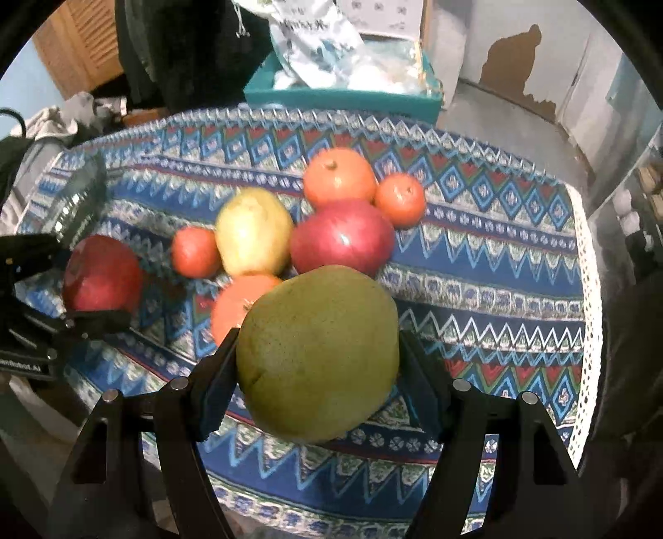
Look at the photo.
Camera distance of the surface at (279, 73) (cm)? 44.0 cm
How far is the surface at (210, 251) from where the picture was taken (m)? 0.194 m
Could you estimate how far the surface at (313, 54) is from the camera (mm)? 360 mm
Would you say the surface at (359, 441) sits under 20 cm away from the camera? Yes
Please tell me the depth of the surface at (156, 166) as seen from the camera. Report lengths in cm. 26.5 cm
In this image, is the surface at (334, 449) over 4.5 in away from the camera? Yes
